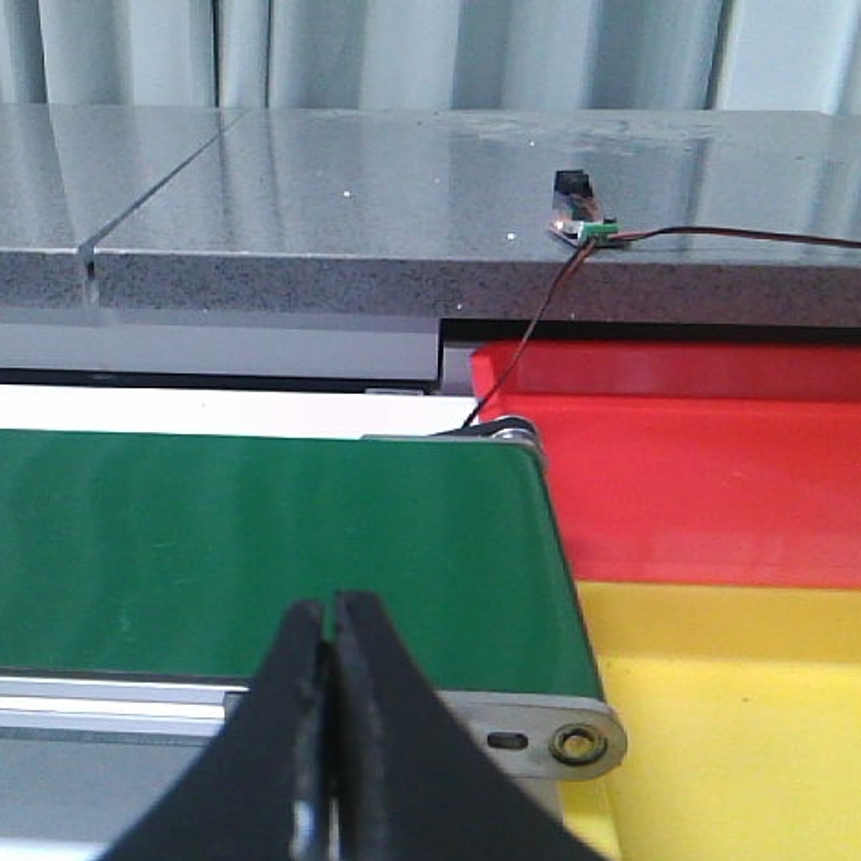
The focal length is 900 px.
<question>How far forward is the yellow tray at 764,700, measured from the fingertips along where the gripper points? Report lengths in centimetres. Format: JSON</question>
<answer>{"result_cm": 19}</answer>
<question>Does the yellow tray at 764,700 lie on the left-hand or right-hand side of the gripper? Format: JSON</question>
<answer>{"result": "right"}</answer>
